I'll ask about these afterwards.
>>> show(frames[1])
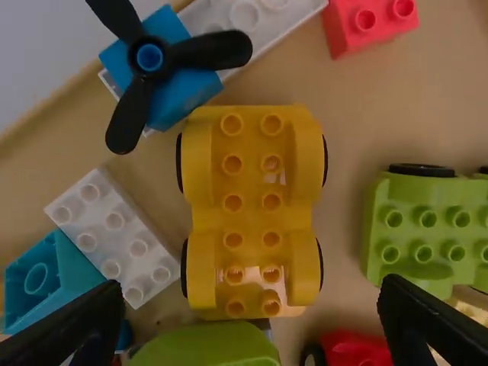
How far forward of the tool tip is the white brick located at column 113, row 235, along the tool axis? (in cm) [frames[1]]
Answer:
4.4 centimeters.
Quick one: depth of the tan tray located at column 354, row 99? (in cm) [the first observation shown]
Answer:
14.9 centimeters.
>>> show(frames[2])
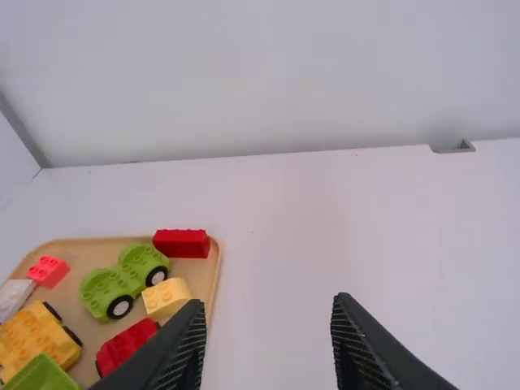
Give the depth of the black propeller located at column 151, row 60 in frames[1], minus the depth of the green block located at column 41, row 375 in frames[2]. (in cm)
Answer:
-16.8 centimeters.
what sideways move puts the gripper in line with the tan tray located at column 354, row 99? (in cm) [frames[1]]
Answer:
5.1 centimeters to the right.
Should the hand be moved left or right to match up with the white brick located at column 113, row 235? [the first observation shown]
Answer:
Left.
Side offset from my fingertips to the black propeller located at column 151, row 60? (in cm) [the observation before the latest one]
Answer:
3.5 centimeters to the left.
